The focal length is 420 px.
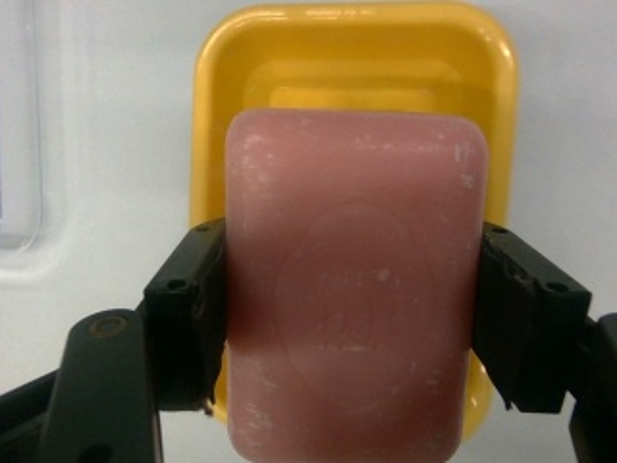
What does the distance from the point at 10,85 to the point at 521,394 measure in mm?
210

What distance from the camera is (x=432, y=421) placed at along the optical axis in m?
0.077

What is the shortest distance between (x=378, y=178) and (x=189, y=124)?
0.375ft

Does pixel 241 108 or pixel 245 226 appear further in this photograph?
pixel 241 108

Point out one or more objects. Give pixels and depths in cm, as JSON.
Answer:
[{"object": "yellow soap dish", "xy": [359, 37], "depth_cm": 12.3}, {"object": "pink soap bar", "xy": [355, 290], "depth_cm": 7.3}]

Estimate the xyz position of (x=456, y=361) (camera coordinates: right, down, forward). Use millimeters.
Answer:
(28, 24, 79)

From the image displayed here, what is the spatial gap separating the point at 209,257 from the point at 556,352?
2.41 inches

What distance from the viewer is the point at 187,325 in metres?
0.067

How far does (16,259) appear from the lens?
0.179 metres

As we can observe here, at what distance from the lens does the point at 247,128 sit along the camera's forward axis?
7.2cm

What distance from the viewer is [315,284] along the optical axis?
0.073 meters

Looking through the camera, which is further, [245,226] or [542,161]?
[542,161]

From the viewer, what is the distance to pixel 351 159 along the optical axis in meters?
0.069

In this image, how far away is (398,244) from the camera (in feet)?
0.238

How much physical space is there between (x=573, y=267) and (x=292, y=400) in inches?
4.76

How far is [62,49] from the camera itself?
168 mm

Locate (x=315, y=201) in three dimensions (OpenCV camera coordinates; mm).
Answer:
(1, -5, 70)

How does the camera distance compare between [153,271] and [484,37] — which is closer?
[484,37]
